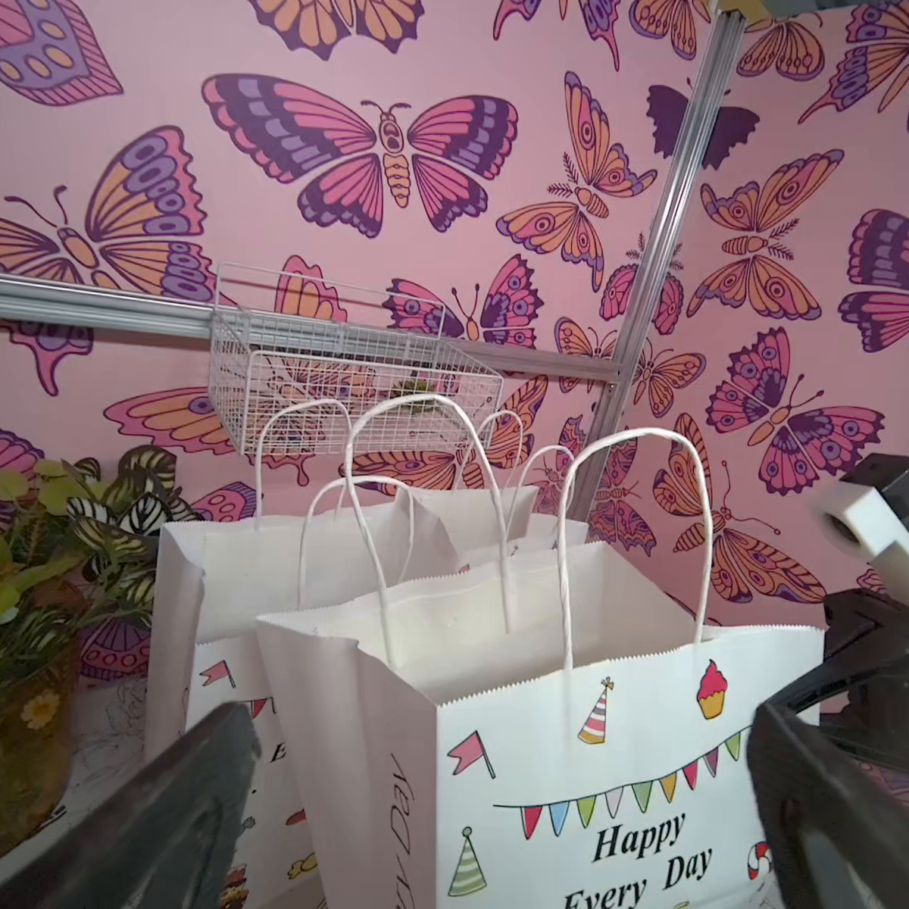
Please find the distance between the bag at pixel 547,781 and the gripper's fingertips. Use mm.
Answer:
Estimated at 146 mm.
